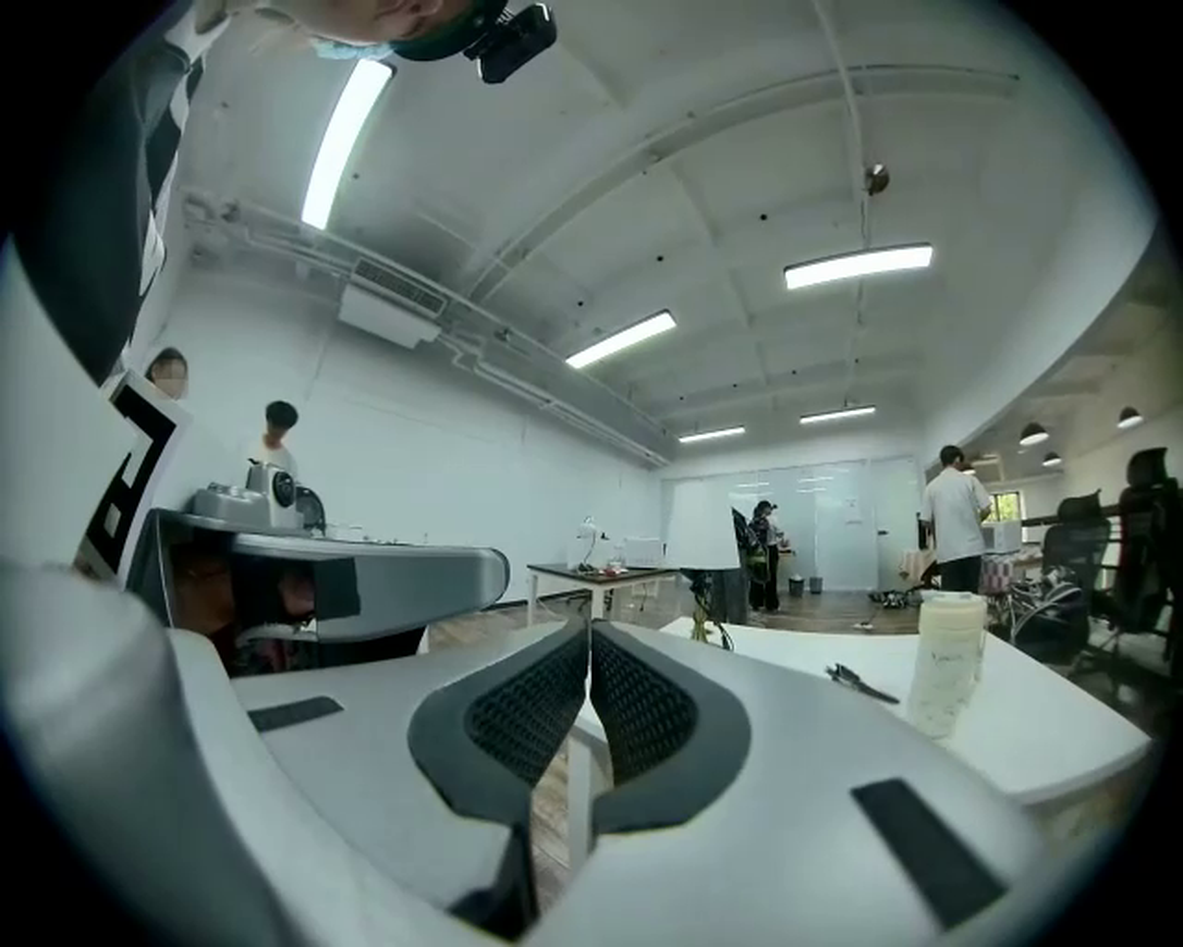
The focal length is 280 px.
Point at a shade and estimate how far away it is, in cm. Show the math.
Pixel: (699, 537)
Edges: (702, 481), (702, 568)
Apparent size = 568 - 481 = 87 px
Real size ≈ 16.0 cm
Depth = focal length × real size / apparent size = 280 × 16.0 / 87 = 51.5 cm
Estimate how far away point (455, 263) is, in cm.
211.4
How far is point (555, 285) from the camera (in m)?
2.579
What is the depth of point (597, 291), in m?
2.686
